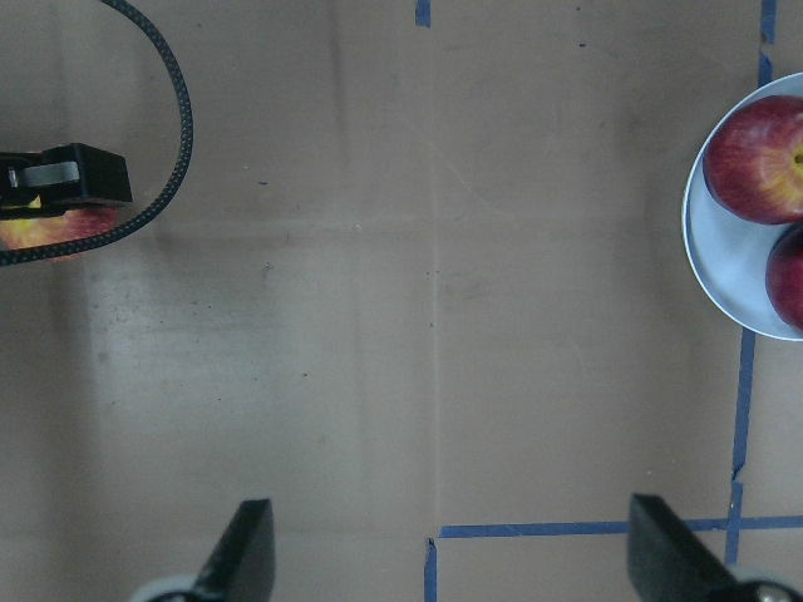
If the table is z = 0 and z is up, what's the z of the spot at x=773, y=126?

approximately 68 mm

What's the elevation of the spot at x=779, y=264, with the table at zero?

approximately 28 mm

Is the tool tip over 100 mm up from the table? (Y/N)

Y

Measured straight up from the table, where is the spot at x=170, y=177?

approximately 0 mm

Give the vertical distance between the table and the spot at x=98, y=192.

approximately 86 mm

